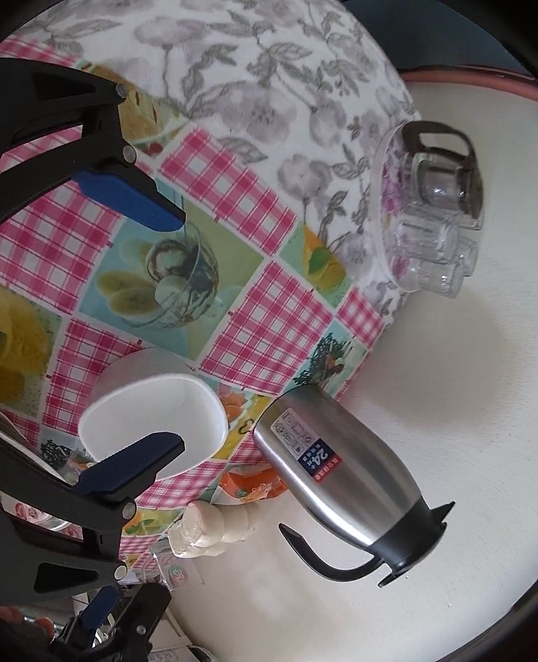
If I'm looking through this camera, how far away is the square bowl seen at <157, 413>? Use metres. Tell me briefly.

About 0.230 metres from the camera.

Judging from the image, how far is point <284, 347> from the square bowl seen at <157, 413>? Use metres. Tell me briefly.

Around 0.152 metres, point to point.

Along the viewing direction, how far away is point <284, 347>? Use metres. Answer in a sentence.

I'd estimate 0.280 metres.

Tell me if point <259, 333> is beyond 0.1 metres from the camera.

Yes

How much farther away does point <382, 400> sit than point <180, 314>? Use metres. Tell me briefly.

Roughly 0.167 metres farther from the camera.

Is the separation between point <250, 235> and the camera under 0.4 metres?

Yes

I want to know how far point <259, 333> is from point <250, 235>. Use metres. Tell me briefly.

Roughly 0.097 metres.

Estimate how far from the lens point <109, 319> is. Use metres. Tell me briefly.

About 0.176 metres.

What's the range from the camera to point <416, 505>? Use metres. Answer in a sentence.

I'd say 0.175 metres.

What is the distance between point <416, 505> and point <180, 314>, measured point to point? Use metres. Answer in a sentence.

My estimate is 0.303 metres.

